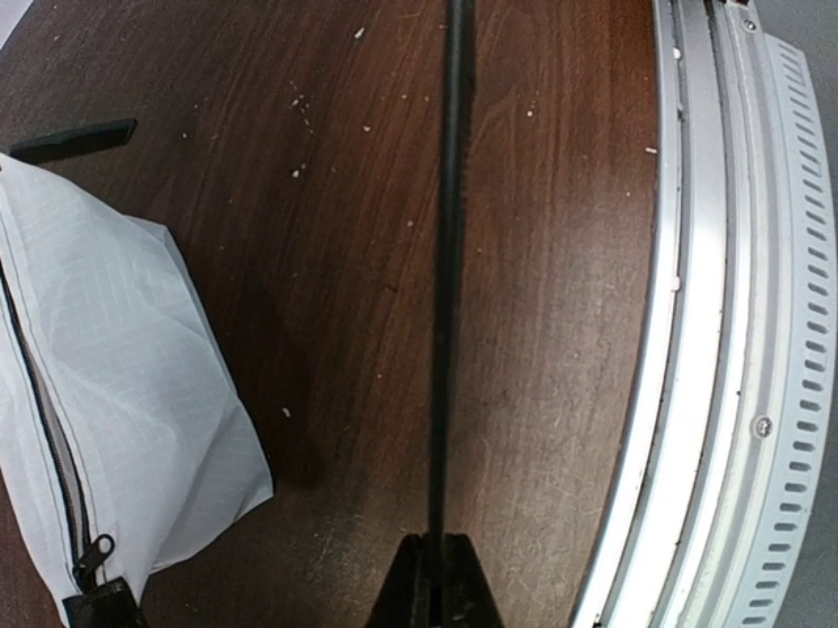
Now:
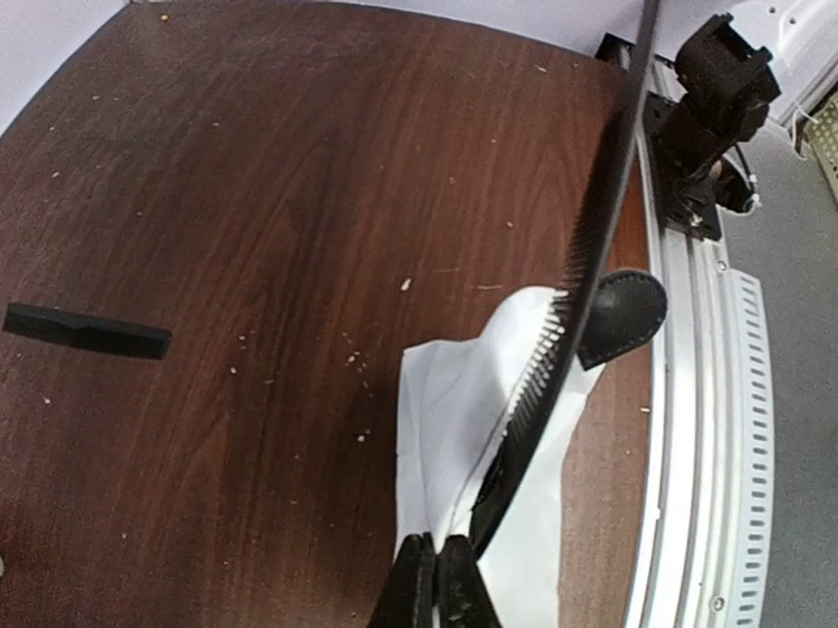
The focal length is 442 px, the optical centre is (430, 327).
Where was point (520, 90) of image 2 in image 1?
out of view
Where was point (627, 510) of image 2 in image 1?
[630, 267]
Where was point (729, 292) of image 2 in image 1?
[763, 52]
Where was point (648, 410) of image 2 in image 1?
[656, 151]
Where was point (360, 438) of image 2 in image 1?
[295, 174]
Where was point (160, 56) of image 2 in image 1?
out of view
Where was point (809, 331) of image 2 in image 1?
out of view
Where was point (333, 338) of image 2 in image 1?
[279, 87]
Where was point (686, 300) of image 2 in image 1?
[707, 56]
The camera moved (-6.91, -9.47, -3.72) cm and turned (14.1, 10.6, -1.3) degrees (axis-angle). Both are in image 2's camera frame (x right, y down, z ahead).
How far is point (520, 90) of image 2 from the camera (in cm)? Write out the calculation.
Same point in image 1: out of view, so can't triangulate
Depth by eye ≈ 38.9 cm
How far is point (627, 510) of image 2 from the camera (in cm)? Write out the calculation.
Same point in image 1: (630, 267)
Lens distortion: too large to triangulate
Depth by eye ≈ 24.8 cm
